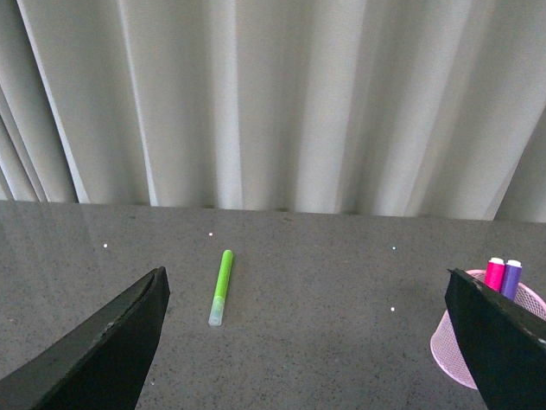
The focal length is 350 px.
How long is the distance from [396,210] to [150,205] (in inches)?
18.84

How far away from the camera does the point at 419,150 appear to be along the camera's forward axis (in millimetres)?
584

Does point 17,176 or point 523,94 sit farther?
point 17,176

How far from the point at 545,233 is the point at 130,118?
78.9 centimetres

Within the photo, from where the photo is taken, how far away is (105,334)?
0.070 m

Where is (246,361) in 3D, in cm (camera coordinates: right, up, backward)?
(-3.0, -17.7, -38.7)

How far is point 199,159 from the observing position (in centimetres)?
64.5

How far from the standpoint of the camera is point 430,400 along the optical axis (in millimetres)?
358

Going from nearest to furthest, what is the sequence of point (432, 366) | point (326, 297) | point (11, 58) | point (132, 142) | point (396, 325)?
1. point (432, 366)
2. point (396, 325)
3. point (326, 297)
4. point (11, 58)
5. point (132, 142)

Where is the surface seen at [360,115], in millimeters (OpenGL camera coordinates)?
(149, 152, -588)

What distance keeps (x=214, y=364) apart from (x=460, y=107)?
0.565 m

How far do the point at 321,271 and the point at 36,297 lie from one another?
0.395 meters

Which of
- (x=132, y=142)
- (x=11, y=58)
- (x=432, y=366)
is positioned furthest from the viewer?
(x=132, y=142)

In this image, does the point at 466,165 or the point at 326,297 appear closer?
the point at 326,297

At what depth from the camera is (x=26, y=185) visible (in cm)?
64.9

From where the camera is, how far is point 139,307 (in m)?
0.081

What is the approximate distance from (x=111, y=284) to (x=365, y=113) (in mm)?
486

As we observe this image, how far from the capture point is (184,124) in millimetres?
596

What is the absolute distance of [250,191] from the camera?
638mm

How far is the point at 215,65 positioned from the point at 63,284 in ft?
1.278

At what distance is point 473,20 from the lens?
48.9cm

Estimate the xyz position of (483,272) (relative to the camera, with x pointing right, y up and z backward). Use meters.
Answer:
(0.238, -0.076, -0.386)

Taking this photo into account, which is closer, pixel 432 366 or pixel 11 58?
pixel 432 366
